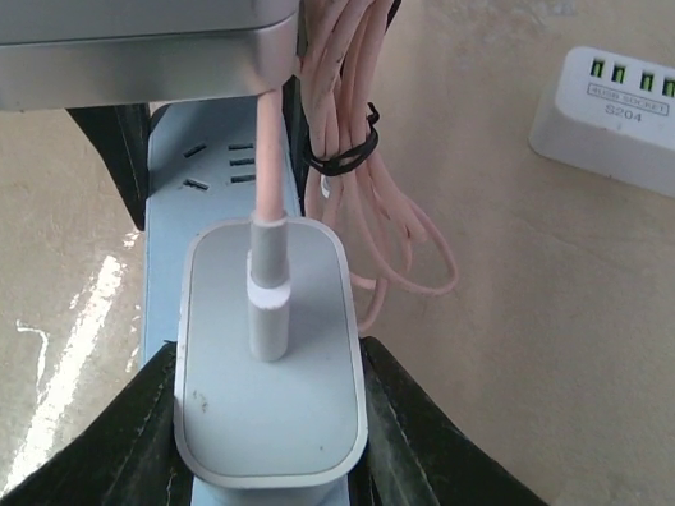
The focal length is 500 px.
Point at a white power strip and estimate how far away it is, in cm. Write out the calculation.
Position in the image: (607, 122)
Edges: (600, 174), (636, 61)
Size in pixels = sqrt((636 - 600)^2 + (174 - 61)^2) = 119 px
True size: about 5.6 cm
Depth = focal length * true size / size in pixels = 500 * 5.6 / 119 = 23.5 cm
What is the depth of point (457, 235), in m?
0.234
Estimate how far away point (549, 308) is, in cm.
21.4
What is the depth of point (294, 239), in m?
0.093
